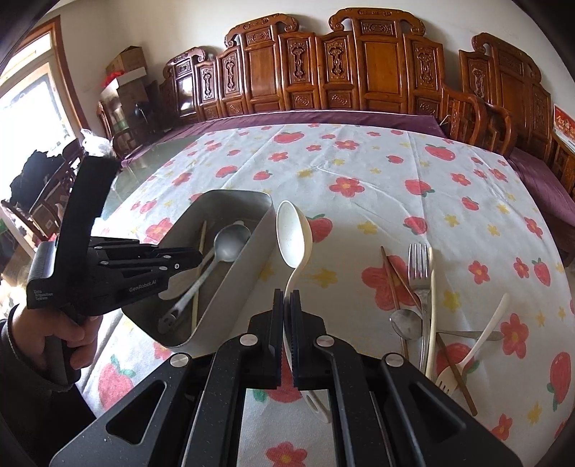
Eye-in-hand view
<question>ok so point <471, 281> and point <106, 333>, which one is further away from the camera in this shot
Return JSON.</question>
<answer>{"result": "point <106, 333>"}</answer>
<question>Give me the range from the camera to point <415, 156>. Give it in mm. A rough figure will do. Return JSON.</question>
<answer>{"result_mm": 384}</answer>
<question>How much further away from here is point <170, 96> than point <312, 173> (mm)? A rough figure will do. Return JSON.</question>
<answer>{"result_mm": 1006}</answer>
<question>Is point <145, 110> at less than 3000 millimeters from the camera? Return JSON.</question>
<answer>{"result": true}</answer>
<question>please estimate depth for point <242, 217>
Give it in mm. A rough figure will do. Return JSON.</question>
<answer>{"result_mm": 318}</answer>
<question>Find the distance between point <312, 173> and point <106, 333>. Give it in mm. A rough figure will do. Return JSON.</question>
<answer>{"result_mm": 434}</answer>
